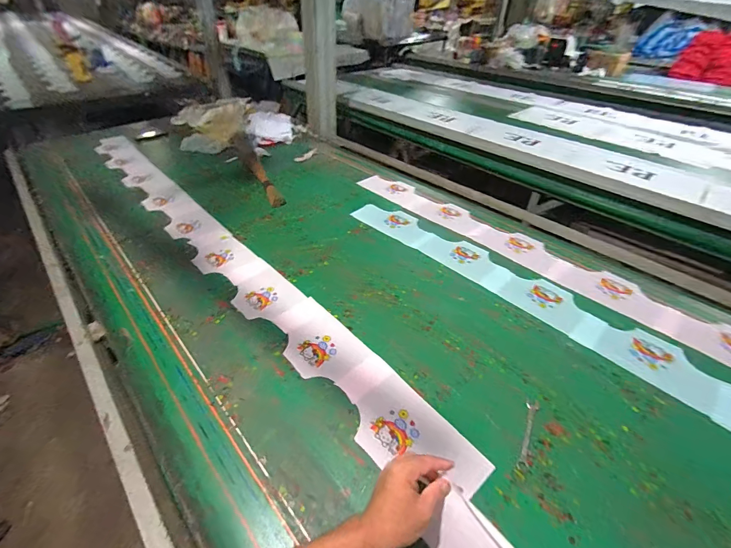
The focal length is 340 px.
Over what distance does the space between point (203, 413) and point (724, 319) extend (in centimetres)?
135.5

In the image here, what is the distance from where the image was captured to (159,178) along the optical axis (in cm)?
141.9

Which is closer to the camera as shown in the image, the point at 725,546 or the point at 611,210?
the point at 725,546

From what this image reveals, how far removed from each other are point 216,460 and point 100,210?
109.0cm

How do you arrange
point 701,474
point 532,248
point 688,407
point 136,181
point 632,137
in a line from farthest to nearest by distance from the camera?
point 632,137, point 136,181, point 532,248, point 688,407, point 701,474

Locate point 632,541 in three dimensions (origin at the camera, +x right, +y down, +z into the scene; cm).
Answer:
(40.9, 41.0, 52.3)

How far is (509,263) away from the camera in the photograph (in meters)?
1.023

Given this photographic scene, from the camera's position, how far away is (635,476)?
58.6 centimetres

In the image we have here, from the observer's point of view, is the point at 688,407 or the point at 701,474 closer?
the point at 701,474

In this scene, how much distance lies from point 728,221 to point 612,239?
0.378m

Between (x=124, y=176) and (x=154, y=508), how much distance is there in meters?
1.336

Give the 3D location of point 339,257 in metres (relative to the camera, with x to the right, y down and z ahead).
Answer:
(-0.081, -0.050, 1.044)

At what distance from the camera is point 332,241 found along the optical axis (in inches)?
43.73

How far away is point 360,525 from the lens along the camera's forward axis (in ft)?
1.437

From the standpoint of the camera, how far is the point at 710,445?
626 millimetres

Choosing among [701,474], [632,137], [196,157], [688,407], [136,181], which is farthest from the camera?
[632,137]

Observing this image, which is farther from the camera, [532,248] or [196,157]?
[196,157]

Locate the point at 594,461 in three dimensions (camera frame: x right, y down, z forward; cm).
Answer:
(40.5, 33.3, 60.5)

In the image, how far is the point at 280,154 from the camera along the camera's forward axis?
1.594 metres

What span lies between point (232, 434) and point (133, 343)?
36.4cm

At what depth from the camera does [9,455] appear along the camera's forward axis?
4.557 ft

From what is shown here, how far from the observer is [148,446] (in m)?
0.623

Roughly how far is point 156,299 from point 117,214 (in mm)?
540
